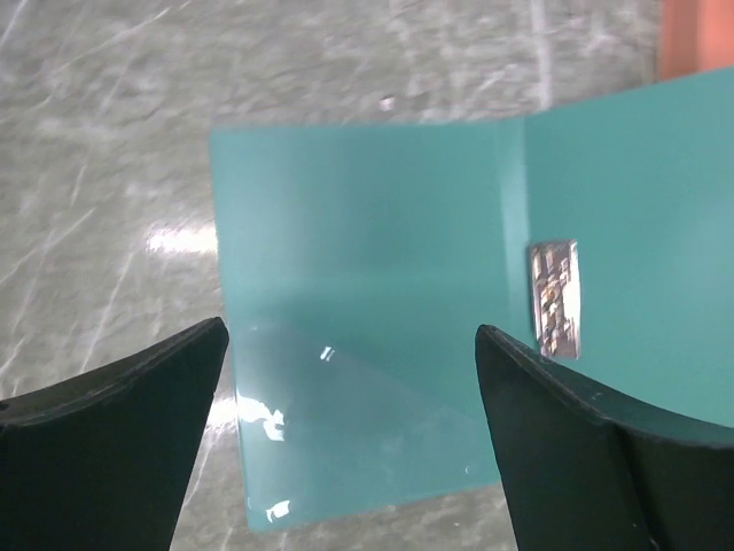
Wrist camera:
I want to know how far the surface at x=96, y=326 is from the camera. Give it in cm.
31.8 centimetres
Please verify whether the lens is less than 20 centimetres from the surface at x=538, y=524. Return a boolean.
True
What depth would a depth sensor at the camera report for the surface at x=585, y=109, in cm?
33.8 centimetres
